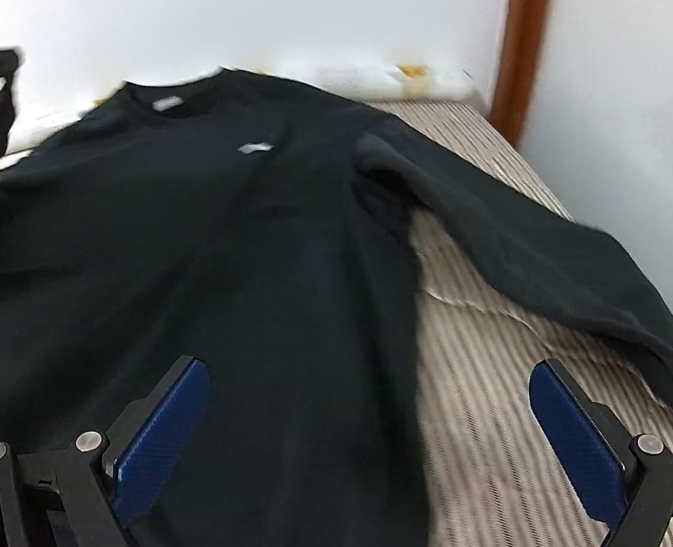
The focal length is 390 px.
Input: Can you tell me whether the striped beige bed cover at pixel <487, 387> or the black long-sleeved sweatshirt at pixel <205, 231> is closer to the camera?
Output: striped beige bed cover
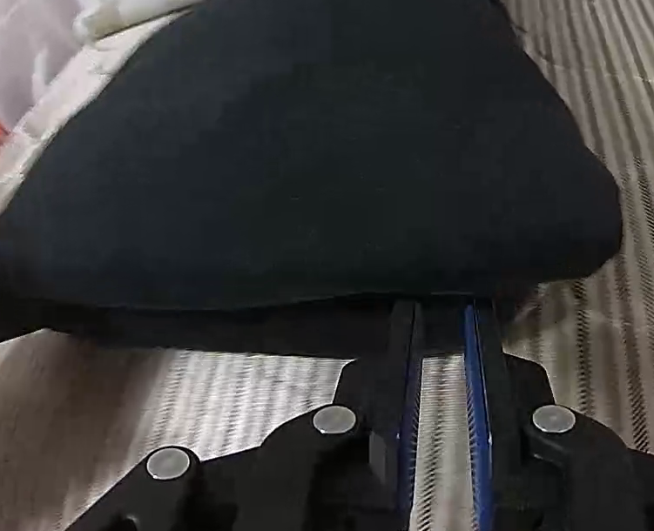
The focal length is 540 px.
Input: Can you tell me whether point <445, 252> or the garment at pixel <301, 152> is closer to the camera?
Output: point <445, 252>
